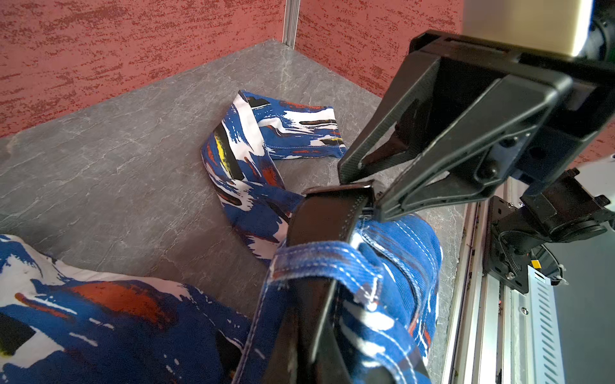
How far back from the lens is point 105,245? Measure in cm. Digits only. 28.5
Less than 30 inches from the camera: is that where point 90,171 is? Yes.
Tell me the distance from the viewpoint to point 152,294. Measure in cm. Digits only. 23.4
